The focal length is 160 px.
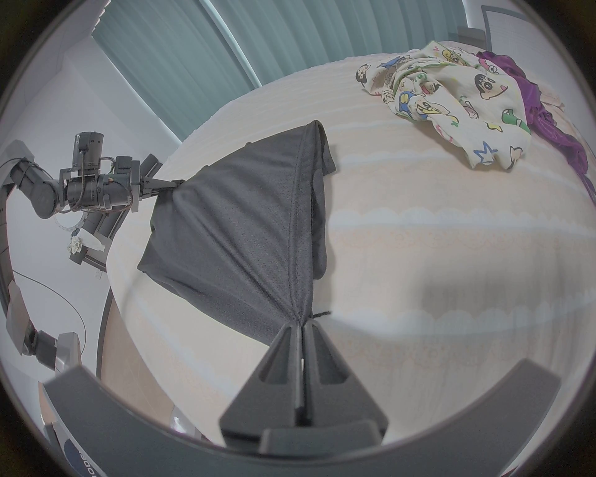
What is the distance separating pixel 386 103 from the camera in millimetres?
191

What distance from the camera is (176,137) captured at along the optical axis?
5.752 ft

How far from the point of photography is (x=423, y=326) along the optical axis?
0.238ft

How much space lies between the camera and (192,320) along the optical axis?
13.4cm

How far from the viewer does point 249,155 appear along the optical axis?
174mm

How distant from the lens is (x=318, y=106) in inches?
10.49

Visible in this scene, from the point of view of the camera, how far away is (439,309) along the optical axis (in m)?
0.07

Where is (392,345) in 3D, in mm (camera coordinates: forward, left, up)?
(75, -55, -62)

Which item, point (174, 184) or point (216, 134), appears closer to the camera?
point (174, 184)

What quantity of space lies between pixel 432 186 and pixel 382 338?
0.13m

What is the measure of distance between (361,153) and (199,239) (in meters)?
0.20

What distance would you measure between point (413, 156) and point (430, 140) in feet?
0.14

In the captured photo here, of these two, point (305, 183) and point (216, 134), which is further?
point (216, 134)

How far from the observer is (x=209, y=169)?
0.20 metres

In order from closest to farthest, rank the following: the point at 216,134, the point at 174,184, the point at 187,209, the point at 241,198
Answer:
the point at 241,198
the point at 187,209
the point at 174,184
the point at 216,134

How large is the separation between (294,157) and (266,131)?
206 millimetres

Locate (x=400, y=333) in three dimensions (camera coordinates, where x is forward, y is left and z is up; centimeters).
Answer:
(7.6, -6.1, -5.5)

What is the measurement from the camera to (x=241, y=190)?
0.517 feet

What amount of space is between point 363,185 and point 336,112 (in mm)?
189

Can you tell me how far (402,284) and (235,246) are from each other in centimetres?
13.3

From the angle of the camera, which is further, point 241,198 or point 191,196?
point 191,196

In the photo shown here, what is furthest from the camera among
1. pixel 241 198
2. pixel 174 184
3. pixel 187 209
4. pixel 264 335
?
pixel 174 184

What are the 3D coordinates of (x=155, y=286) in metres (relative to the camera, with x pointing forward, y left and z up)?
(0.183, 0.209, -0.070)
